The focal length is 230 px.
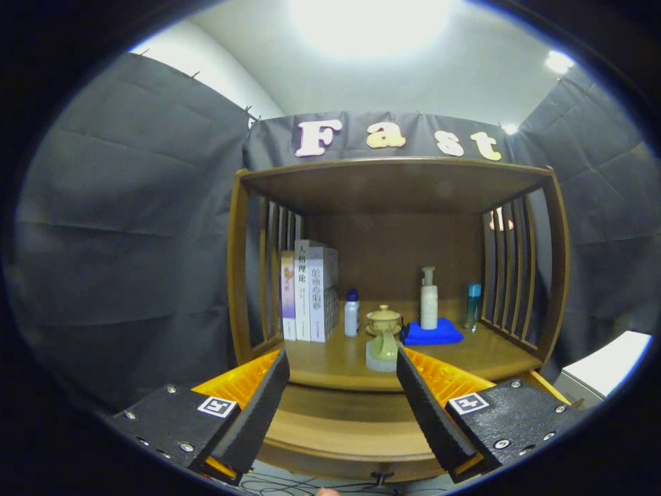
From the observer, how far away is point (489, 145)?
3.509 ft

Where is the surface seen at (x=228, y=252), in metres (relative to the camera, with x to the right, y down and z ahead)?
(-0.157, 0.007, 0.321)

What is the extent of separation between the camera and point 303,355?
39.9 cm

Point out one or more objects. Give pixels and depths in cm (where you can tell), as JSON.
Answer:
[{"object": "bright ceiling light", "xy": [368, 21]}, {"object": "small white bottle", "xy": [351, 313], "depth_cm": 49.8}, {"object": "yellowish lidded cup", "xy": [383, 320], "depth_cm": 47.3}, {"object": "thin teal bottle", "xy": [474, 306], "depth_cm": 45.5}, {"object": "white pump bottle", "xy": [428, 300], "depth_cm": 49.4}, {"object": "bench", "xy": [485, 350], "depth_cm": 32.6}]

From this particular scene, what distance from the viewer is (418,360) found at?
117 millimetres

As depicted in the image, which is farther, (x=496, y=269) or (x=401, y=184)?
(x=496, y=269)

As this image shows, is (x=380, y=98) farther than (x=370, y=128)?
Yes

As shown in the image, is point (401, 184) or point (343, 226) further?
point (343, 226)

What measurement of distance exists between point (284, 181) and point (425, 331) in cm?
47.2

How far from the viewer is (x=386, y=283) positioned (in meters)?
0.602

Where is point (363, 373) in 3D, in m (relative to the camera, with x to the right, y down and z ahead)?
(0.055, 0.240, 0.322)

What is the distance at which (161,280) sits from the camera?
0.684m

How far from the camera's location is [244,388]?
0.287 feet

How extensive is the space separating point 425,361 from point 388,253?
1.674ft

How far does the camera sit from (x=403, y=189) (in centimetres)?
39.4

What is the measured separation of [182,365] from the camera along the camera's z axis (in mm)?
650

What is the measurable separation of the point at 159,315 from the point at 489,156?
1964mm

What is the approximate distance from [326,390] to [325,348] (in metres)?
0.147
